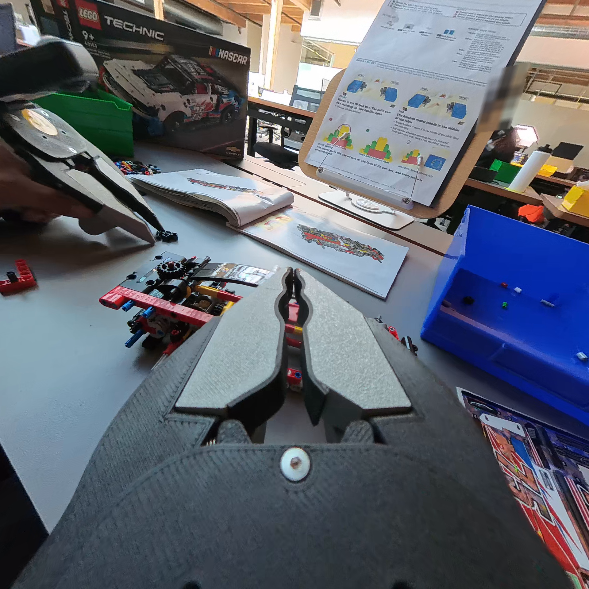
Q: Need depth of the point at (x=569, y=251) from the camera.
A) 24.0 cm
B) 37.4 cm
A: B
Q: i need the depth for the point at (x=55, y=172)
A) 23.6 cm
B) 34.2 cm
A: A
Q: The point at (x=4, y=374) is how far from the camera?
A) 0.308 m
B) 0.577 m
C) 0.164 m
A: C
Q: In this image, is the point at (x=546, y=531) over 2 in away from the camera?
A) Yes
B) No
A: A
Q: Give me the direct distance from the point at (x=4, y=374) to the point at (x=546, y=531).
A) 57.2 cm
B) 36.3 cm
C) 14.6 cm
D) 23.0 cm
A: B
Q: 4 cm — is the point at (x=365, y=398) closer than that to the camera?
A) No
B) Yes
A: A
